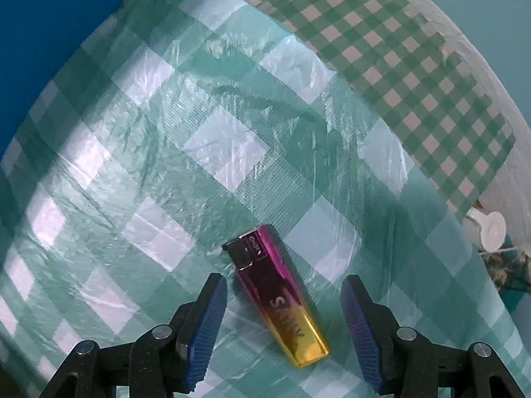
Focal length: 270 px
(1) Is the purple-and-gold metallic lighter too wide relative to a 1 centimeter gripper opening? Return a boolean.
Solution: true
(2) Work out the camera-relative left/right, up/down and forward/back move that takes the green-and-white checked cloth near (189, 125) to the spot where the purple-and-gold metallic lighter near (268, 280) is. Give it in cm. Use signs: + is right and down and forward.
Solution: (4.1, 7.7, -0.2)
